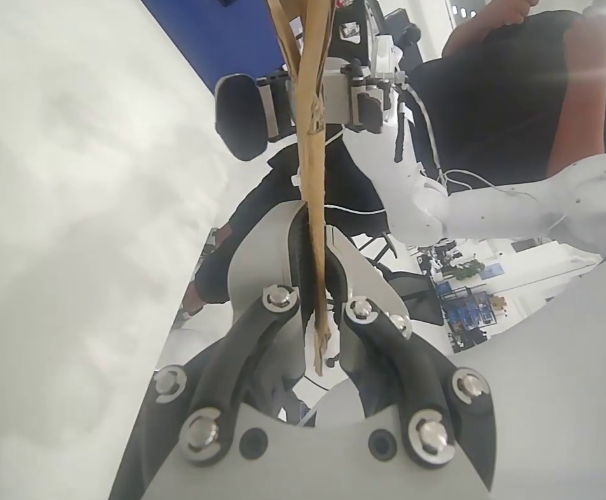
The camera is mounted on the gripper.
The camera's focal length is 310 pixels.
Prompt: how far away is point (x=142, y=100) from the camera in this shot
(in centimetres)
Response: 39.4

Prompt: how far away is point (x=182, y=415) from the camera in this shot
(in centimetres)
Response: 6.9

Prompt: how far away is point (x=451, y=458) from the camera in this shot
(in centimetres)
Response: 5.6

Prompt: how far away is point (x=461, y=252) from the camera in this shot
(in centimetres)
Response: 615.9

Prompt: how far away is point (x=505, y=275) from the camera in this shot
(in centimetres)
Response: 540.9

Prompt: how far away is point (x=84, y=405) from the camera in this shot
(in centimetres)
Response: 23.1

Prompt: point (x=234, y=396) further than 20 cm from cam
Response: no

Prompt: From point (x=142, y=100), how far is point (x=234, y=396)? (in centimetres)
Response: 44.4

